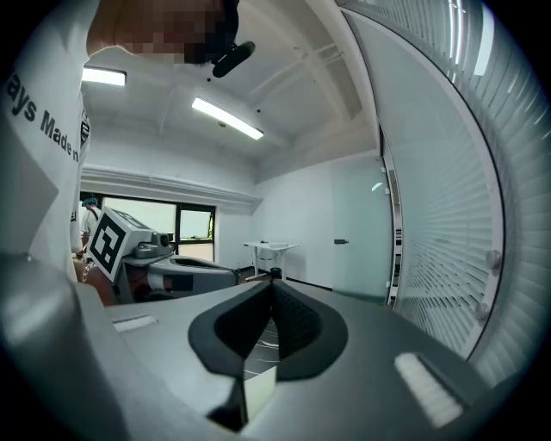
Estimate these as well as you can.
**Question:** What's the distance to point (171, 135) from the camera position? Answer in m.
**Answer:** Roughly 2.1 metres

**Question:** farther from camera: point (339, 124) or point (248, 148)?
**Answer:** Point (248, 148)

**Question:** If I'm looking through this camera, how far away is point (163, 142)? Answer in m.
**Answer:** Roughly 2.0 metres

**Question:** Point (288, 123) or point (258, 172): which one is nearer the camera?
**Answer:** Point (288, 123)

